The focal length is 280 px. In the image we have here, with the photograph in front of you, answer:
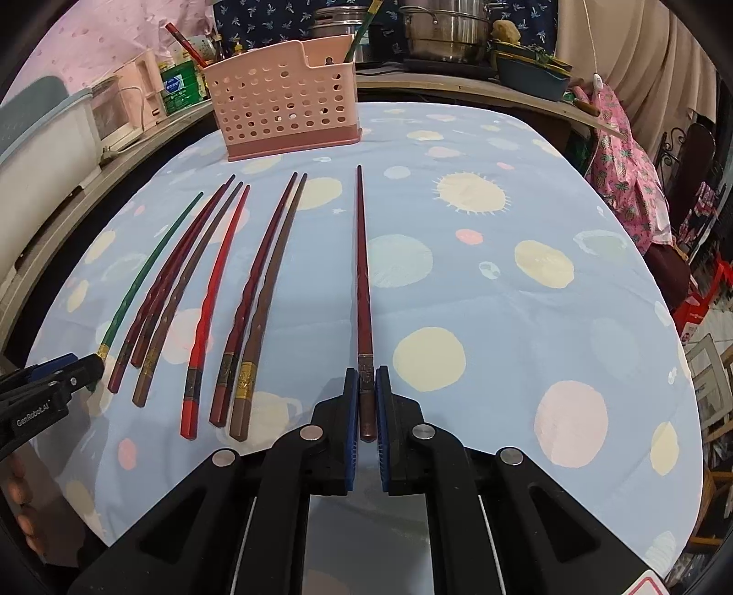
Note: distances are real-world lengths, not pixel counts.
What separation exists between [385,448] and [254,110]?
14.41 inches

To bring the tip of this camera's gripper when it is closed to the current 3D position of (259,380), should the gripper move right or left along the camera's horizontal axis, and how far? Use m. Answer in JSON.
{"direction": "left", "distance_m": 0.056}

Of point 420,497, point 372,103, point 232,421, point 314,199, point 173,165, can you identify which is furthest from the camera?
point 372,103

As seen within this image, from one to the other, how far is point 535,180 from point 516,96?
465mm

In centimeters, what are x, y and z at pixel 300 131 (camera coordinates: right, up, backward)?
(-8.2, 21.3, -28.9)

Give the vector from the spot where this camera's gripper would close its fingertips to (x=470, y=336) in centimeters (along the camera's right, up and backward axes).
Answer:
(5.1, 2.2, -1.0)

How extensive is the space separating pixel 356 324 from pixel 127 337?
0.17 metres

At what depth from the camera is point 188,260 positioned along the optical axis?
0.650 ft

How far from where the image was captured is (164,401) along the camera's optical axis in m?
0.13

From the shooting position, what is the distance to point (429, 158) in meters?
0.26

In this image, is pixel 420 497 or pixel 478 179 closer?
pixel 420 497

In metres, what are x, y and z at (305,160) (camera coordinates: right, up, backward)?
(-0.070, 0.163, -0.279)

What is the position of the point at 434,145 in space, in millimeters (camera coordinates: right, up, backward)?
(77, 188, -285)

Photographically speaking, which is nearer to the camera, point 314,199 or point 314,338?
point 314,338

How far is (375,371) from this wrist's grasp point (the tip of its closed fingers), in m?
0.007

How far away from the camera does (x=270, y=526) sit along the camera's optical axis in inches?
1.59

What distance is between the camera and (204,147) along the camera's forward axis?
393 millimetres

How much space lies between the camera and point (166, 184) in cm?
31.5

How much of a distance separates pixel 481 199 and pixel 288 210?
0.16 meters

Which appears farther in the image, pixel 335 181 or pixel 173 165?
pixel 173 165

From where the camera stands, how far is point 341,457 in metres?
0.07

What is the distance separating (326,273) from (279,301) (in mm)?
34

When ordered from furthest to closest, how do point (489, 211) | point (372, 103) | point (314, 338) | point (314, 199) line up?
point (372, 103) → point (314, 199) → point (489, 211) → point (314, 338)

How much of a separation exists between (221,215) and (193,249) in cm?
4.4

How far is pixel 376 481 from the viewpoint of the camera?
0.10 metres

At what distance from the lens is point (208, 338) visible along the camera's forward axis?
0.15 m

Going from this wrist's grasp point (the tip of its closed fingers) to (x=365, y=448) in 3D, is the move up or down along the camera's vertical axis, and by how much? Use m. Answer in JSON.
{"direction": "down", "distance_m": 0.024}
